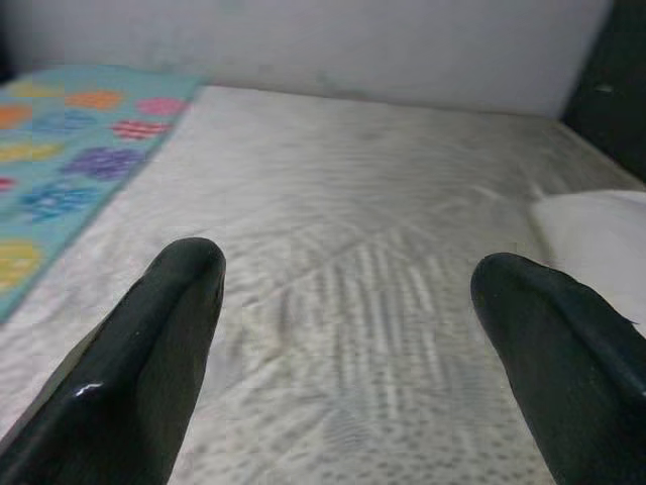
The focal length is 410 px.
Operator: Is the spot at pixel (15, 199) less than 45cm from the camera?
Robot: No
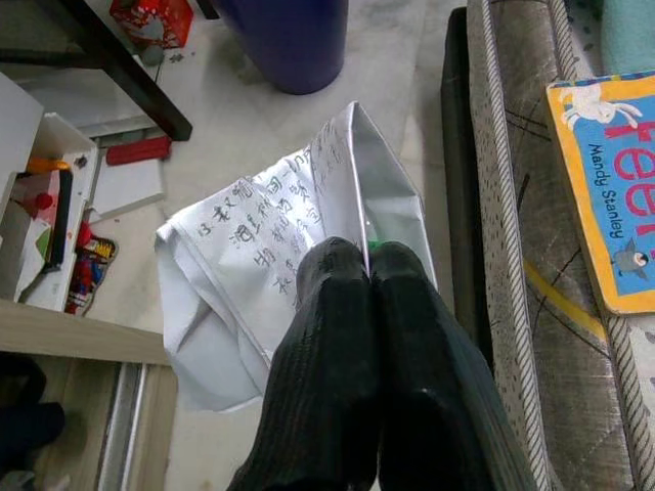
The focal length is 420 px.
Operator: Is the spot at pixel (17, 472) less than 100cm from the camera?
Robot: Yes
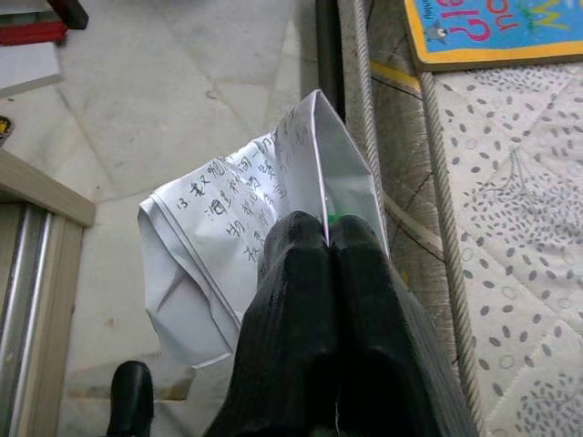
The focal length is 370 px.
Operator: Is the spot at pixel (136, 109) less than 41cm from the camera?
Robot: No
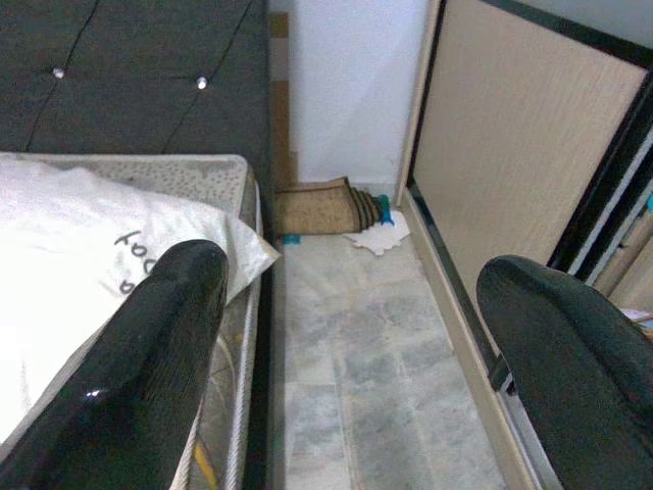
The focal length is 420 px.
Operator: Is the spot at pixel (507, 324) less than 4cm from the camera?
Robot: No
